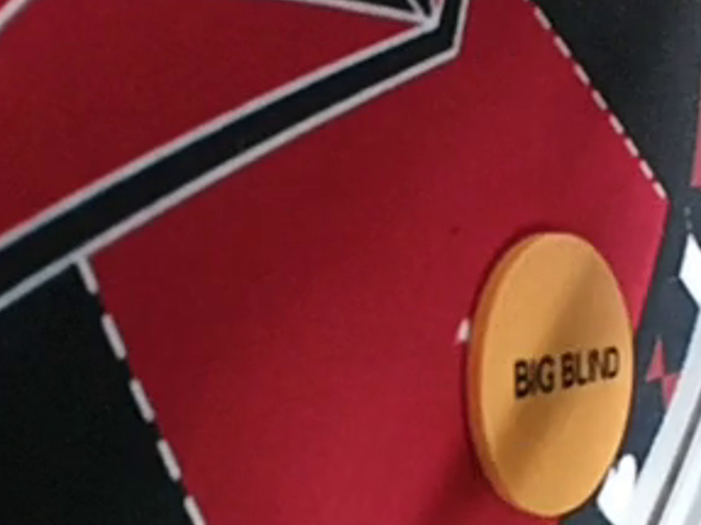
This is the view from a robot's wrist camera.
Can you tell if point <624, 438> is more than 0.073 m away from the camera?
yes
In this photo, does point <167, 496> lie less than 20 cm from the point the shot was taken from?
yes
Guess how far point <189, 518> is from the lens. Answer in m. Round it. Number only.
0.09
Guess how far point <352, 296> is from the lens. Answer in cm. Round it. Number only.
11
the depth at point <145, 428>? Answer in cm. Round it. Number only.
8
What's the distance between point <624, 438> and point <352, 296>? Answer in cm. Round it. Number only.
8
